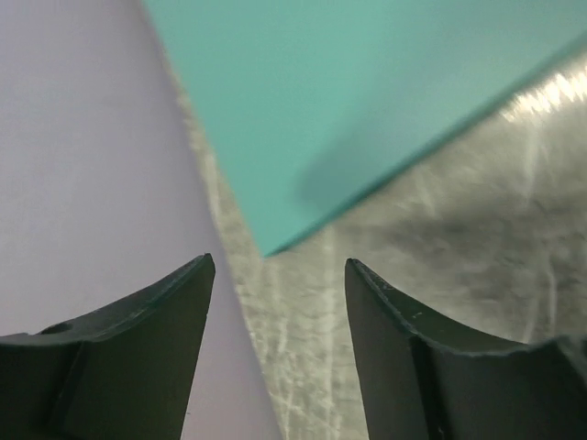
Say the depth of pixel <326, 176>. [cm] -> 18.7
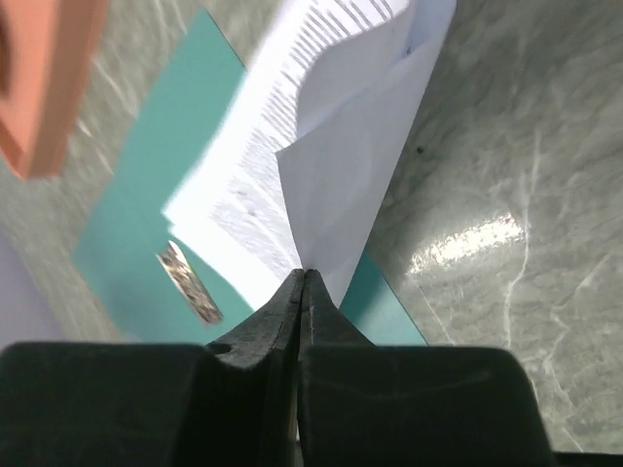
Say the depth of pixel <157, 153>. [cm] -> 36.8
